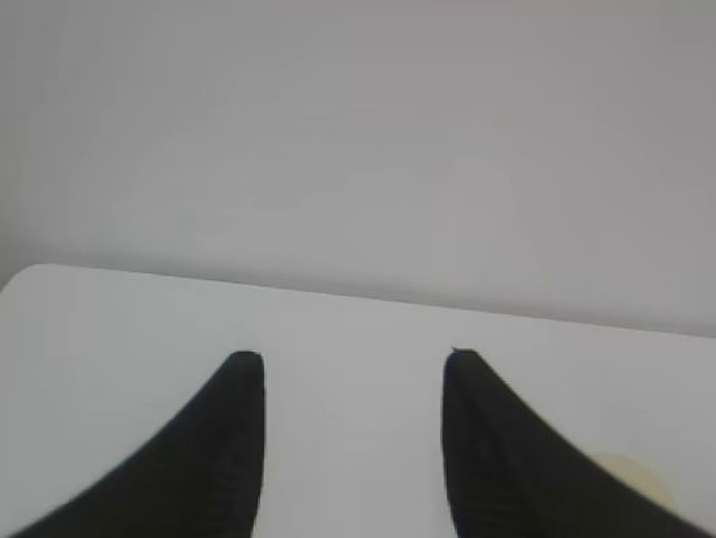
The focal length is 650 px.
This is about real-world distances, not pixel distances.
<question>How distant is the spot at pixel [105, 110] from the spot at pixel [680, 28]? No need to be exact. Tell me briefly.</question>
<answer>About 0.47 m apart.</answer>
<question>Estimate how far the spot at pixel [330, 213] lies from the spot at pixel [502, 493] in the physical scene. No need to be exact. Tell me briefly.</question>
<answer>roughly 0.54 m</answer>
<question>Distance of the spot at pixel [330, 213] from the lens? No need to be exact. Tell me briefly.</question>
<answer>Somewhere near 0.62 m.</answer>
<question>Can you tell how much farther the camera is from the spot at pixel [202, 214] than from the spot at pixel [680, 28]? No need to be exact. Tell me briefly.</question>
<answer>0.14 m.</answer>
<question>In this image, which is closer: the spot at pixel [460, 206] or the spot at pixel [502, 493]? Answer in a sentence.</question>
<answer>I'd say the spot at pixel [502, 493].</answer>
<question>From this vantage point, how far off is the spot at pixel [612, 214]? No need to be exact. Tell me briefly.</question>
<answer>About 0.61 m.</answer>
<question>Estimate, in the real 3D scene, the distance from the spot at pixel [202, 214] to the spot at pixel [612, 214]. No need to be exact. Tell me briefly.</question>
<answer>approx 0.39 m</answer>
